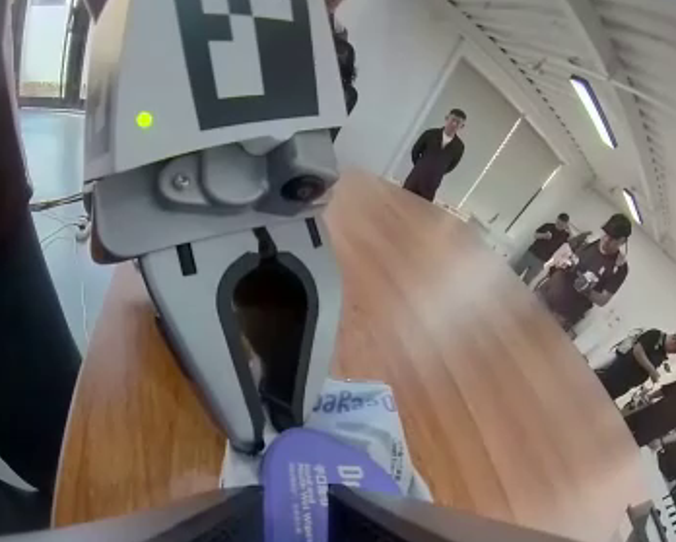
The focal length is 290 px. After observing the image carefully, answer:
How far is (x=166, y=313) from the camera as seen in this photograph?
0.100 metres

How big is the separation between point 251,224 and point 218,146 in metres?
0.034

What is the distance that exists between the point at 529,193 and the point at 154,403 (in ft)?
22.268

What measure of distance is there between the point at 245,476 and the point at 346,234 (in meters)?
0.363

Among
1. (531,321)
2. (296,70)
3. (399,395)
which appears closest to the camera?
(296,70)

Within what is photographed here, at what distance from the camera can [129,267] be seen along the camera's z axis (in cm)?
20.2

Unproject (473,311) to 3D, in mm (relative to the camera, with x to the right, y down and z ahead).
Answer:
(208, 56, 439)

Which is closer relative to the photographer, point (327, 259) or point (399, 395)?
point (327, 259)

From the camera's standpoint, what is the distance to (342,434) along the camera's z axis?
14.3cm

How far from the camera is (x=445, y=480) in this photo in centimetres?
17.5

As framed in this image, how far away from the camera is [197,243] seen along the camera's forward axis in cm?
11.0

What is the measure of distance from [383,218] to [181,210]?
51.5cm

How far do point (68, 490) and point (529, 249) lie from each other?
5.769m

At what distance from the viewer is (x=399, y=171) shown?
452.2 cm

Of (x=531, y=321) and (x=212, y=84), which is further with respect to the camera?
(x=531, y=321)

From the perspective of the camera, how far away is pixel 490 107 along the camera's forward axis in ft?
13.986

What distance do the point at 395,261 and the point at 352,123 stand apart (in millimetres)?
3894

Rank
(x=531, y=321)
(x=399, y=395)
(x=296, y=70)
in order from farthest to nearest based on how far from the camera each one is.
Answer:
1. (x=531, y=321)
2. (x=399, y=395)
3. (x=296, y=70)

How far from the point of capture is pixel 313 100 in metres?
0.115

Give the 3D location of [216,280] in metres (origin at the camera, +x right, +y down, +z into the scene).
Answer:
(-0.049, 0.003, 0.114)

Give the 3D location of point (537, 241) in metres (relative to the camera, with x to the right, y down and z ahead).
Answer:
(3.288, -0.599, 4.612)

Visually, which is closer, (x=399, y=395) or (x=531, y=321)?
(x=399, y=395)

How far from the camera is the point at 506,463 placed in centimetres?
21.7
